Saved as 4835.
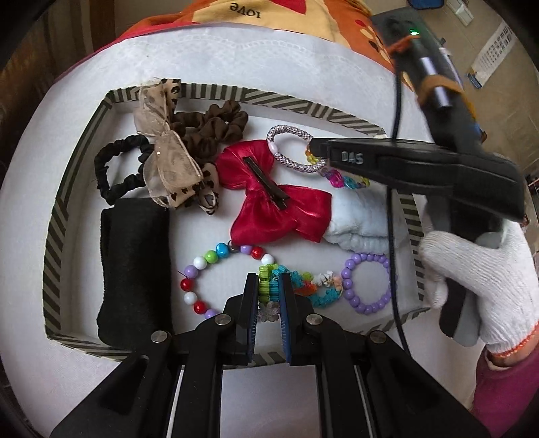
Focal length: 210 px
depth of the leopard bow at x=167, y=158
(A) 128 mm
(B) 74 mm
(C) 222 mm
(A) 128 mm
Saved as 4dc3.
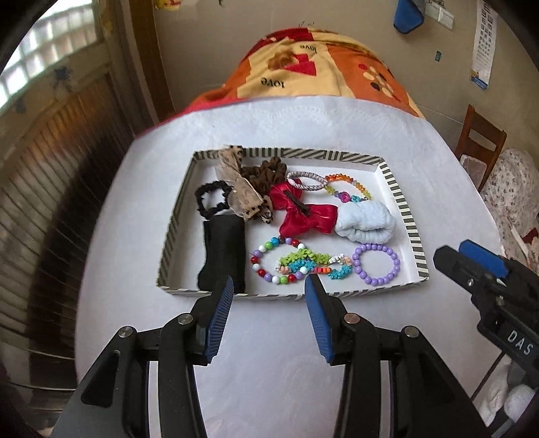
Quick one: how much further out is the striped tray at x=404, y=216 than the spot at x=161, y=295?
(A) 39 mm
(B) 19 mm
(A) 39 mm
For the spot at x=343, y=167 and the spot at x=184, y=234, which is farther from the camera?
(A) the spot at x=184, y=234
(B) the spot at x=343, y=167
(B) the spot at x=343, y=167
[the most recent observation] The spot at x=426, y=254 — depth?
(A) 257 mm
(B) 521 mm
(A) 257 mm
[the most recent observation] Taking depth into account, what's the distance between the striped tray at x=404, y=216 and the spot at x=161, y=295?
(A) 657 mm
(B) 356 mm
(B) 356 mm
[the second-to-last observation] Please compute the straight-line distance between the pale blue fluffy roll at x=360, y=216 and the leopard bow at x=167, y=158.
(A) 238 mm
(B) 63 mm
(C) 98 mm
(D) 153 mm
(D) 153 mm
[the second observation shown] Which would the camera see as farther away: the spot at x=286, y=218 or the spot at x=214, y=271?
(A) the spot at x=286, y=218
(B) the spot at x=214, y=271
(A) the spot at x=286, y=218
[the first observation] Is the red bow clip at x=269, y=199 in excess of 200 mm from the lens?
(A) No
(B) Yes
(A) No
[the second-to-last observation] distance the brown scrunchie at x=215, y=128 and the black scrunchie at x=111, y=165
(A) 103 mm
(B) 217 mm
(A) 103 mm
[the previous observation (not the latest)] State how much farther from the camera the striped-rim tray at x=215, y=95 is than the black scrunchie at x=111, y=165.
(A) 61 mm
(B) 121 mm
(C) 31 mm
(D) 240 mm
(C) 31 mm
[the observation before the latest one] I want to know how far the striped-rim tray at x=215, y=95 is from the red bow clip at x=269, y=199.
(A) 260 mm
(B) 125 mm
(B) 125 mm
